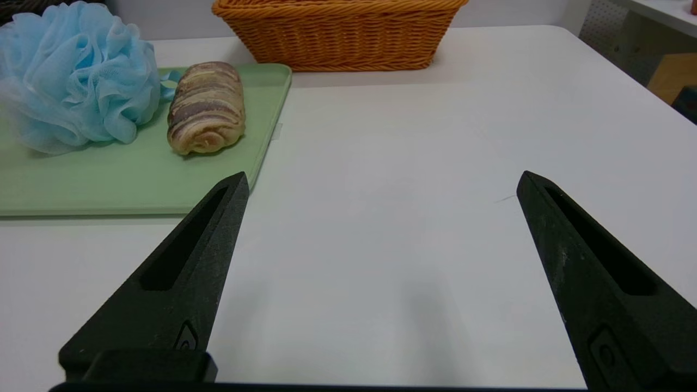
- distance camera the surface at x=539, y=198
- 104 mm
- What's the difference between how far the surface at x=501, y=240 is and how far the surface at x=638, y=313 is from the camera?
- 165 mm
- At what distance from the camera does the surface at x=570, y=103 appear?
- 363 mm
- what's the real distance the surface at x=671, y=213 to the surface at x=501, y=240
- 123 mm
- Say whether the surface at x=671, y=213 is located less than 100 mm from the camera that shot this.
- no
